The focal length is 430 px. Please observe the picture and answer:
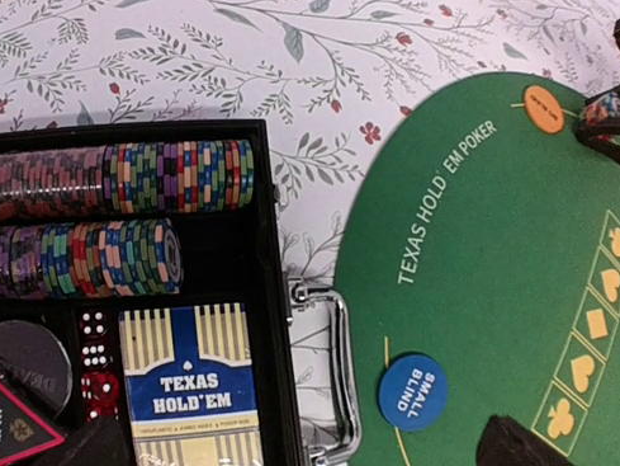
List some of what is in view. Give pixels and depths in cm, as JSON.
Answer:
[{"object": "case", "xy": [277, 257], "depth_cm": 22.3}]

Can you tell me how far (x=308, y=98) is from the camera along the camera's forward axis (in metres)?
0.294

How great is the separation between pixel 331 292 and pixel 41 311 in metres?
0.165

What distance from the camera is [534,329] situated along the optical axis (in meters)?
0.292

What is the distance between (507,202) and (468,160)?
46 millimetres

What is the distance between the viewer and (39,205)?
19.3cm

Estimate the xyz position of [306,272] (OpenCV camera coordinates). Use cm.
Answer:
(-0.2, 2.4, 26.1)

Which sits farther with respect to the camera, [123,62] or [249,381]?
[123,62]

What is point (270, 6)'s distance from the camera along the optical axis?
1.013 feet

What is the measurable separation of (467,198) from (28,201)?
0.285 metres

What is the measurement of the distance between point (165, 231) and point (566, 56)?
17.87 inches

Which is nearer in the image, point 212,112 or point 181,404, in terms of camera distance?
point 181,404

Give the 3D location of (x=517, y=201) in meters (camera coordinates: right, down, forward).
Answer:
(0.166, -0.025, 0.317)

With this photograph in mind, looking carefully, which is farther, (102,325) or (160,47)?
(160,47)

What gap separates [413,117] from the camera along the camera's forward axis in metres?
0.311

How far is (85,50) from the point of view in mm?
261

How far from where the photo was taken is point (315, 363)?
24.7 cm

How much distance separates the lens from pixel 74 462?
0.070 meters
